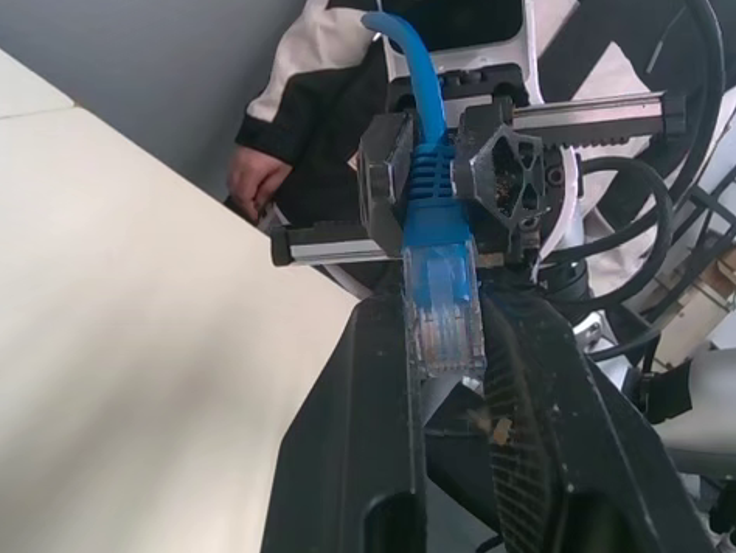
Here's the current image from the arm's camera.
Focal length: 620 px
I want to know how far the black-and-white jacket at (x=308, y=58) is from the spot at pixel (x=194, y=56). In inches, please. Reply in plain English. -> The black-and-white jacket at (x=308, y=58) and the spot at pixel (x=194, y=56) are 7.7 in apart.
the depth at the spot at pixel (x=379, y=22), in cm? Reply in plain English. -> The distance from the camera to the spot at pixel (x=379, y=22) is 15.2 cm.
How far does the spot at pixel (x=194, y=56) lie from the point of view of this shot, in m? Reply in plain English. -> Measured from the camera, the spot at pixel (x=194, y=56) is 0.884 m away.
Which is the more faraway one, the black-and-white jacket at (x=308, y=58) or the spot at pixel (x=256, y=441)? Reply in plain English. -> In terms of distance to the camera, between the black-and-white jacket at (x=308, y=58) and the spot at pixel (x=256, y=441) the larger belongs to the black-and-white jacket at (x=308, y=58).
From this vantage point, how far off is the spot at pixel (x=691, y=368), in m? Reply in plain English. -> Measured from the camera, the spot at pixel (x=691, y=368) is 0.316 m away.
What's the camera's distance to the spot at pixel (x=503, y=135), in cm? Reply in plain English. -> The spot at pixel (x=503, y=135) sits 12.3 cm from the camera.
